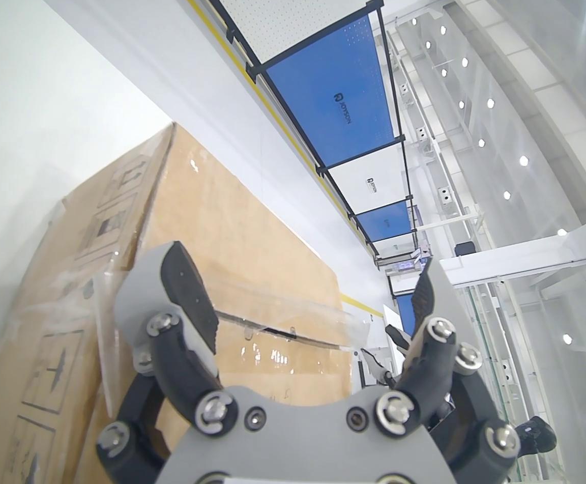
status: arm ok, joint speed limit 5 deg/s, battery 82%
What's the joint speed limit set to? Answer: 5 deg/s
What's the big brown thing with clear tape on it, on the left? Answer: It's a cardboard box.
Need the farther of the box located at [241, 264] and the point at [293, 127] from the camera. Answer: The point at [293, 127].
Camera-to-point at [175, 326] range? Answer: 0.07 m.
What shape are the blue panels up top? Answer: They're rectangular.
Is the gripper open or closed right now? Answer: The gripper is open, with its two fingers spread well apart.
